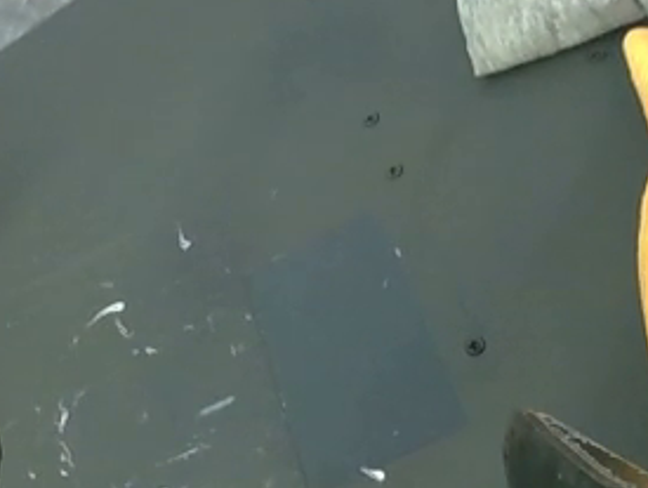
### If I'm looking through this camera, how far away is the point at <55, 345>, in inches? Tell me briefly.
Around 13.0 inches.

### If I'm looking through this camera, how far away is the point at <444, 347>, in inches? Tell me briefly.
Around 10.6 inches.

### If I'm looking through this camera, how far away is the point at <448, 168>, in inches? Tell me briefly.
Around 11.6 inches.

